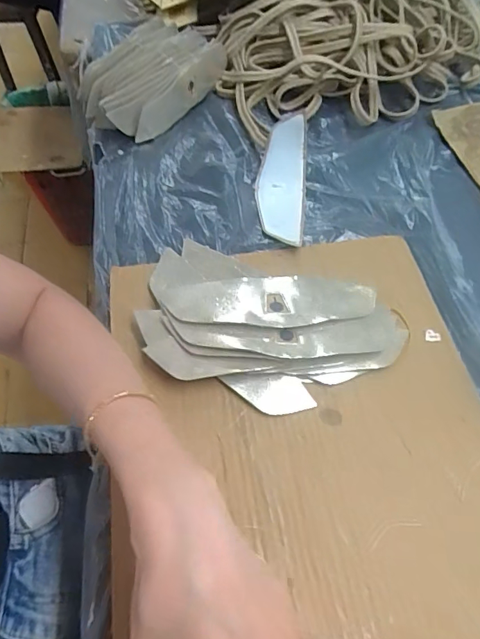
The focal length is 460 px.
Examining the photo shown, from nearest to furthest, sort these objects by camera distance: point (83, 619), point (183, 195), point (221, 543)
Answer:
point (221, 543), point (83, 619), point (183, 195)

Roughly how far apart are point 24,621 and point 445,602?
30.7cm

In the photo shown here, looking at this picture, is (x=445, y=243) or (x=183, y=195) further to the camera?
(x=183, y=195)

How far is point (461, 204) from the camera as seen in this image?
468 millimetres

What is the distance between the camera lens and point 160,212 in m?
0.48

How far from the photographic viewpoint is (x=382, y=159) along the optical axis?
503mm

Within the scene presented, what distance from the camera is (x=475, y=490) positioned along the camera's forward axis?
0.33 metres

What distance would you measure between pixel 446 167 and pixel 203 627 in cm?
48.8

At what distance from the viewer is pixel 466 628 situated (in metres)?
0.29

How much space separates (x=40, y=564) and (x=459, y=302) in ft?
1.37

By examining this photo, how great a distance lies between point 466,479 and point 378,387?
3.46 inches

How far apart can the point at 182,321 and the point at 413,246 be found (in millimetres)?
241

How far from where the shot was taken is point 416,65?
0.53 meters

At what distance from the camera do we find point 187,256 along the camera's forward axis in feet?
1.40

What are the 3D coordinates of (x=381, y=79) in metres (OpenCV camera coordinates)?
(0.166, -0.282, 0.530)

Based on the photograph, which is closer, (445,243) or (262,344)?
(262,344)

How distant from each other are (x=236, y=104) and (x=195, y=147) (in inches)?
3.48

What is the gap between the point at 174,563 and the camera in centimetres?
21.0

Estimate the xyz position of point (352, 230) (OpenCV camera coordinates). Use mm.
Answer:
(112, -89, 454)

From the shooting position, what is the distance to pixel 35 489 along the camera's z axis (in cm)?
42.3

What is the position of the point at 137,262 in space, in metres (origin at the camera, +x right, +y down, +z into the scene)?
(-0.099, -0.056, 0.440)

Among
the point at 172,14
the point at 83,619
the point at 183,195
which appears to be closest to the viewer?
the point at 83,619

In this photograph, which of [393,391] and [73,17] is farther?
[73,17]
